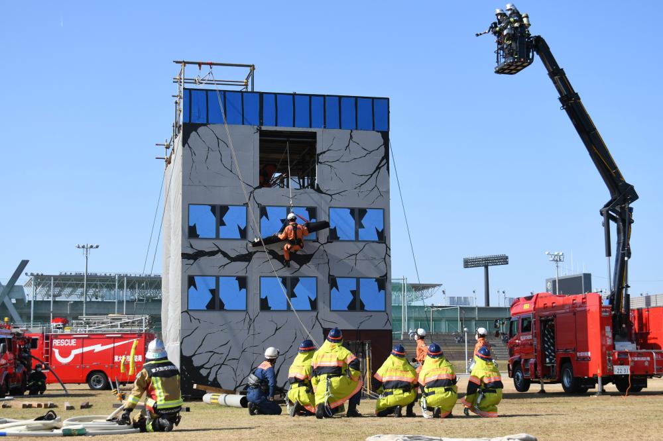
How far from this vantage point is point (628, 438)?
14.4m

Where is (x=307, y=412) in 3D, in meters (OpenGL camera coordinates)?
(-0.55, -4.49, -20.64)

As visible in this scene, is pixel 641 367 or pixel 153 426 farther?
pixel 641 367

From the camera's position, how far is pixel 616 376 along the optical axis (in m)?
29.9

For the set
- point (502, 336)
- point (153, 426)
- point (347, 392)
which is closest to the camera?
point (153, 426)

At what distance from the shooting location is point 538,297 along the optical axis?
33562 mm

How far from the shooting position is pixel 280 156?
37.7 meters

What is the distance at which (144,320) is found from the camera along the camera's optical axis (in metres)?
42.5

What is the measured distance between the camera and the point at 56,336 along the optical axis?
3888 cm

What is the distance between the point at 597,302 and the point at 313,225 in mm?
10045

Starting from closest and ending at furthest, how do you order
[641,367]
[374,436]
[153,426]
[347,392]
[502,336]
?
[374,436] → [153,426] → [347,392] → [641,367] → [502,336]

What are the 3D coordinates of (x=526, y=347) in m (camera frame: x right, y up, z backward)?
(7.41, -4.83, -33.56)

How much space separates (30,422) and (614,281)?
21.3m

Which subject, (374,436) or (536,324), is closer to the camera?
(374,436)

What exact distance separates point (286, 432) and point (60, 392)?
23266 millimetres

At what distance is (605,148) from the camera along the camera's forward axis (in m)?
31.2

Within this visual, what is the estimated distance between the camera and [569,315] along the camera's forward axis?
3095cm

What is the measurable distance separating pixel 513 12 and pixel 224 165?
1147 cm

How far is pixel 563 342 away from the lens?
31.2 m

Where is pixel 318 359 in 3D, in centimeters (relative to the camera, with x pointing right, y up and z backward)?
(-29, -311, -1962)

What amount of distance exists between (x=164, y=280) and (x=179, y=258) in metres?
8.75

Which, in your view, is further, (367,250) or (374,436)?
(367,250)

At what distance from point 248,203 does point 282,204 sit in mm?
1246
